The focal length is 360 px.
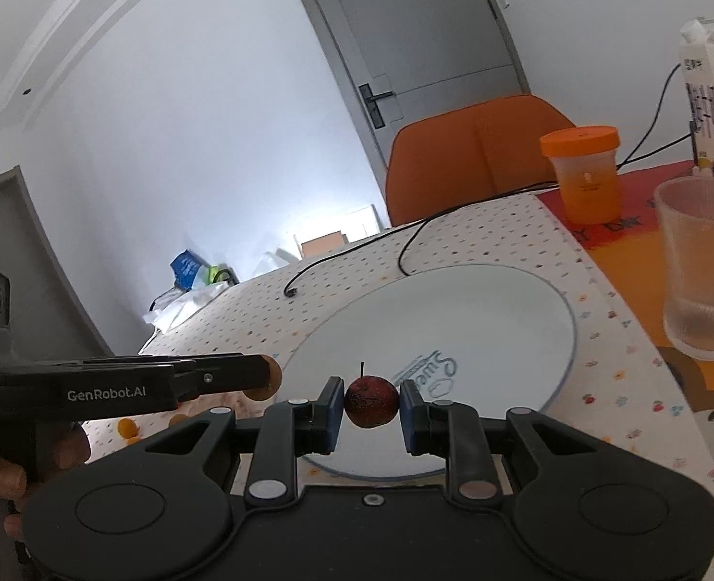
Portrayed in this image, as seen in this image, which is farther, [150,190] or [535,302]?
[150,190]

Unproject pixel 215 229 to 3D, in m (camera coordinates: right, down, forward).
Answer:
(-0.838, -0.363, 1.981)

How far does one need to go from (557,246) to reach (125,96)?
238.1cm

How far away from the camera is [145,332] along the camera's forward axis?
2421mm

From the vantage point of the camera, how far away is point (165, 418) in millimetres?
347

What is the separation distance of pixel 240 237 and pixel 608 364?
6.632ft

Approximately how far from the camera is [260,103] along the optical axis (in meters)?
1.621

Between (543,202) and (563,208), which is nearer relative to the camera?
(563,208)

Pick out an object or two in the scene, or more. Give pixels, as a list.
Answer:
- stem [362, 370]

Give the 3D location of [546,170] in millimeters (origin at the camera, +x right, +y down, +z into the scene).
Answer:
(402, -259, 661)

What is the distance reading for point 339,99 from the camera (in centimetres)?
157.6

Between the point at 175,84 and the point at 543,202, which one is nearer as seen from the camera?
the point at 543,202

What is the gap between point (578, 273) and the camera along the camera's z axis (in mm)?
273

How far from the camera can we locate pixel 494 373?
218 mm

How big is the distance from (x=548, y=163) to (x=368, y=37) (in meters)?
1.260

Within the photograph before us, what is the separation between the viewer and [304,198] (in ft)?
6.030

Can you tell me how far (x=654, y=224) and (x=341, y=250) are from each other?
18.83 inches

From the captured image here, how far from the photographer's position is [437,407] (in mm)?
96
